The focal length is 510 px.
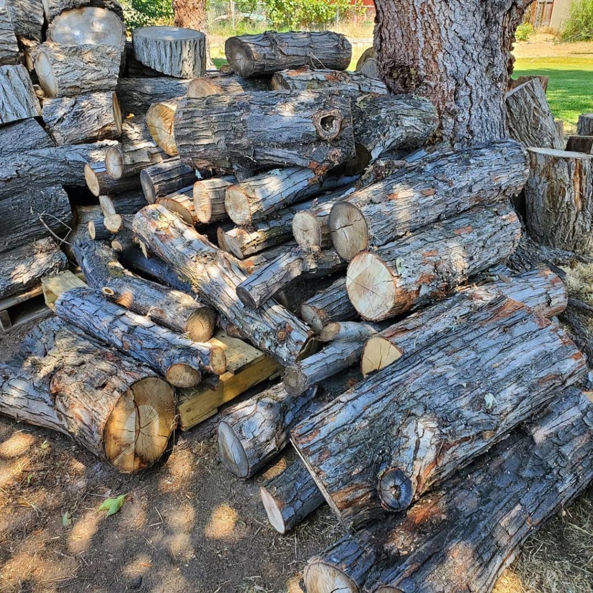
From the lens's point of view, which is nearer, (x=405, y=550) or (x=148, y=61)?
(x=405, y=550)

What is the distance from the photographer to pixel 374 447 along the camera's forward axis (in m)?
2.29

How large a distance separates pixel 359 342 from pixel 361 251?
1.80 ft

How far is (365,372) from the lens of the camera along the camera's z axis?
2.90 meters

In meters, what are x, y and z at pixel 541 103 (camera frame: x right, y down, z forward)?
(2.44, -1.92, 5.10)

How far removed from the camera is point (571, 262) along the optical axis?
14.1 ft

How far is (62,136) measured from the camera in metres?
5.10

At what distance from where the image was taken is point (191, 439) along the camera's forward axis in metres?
3.34

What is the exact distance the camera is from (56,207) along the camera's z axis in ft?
16.4

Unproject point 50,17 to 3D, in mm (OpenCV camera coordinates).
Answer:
(-2531, -2871, 5266)

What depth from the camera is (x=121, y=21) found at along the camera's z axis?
5.57 meters

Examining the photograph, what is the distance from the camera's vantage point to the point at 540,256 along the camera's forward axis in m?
4.22

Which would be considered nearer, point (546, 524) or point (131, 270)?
point (546, 524)

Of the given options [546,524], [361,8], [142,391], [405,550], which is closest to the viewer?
[405,550]

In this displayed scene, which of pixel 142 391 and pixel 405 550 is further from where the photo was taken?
pixel 142 391

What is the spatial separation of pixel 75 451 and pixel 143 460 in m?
0.58

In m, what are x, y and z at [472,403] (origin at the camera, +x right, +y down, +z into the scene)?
(0.82, 0.49, 2.37)

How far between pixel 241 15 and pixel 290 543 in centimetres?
1980

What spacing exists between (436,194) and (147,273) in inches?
102

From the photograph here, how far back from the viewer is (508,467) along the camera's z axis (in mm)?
2455

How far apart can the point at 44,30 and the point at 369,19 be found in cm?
1806

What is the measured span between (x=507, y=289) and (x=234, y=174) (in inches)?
87.2

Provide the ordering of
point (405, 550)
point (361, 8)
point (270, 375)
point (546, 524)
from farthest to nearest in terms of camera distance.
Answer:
point (361, 8) > point (270, 375) > point (546, 524) > point (405, 550)
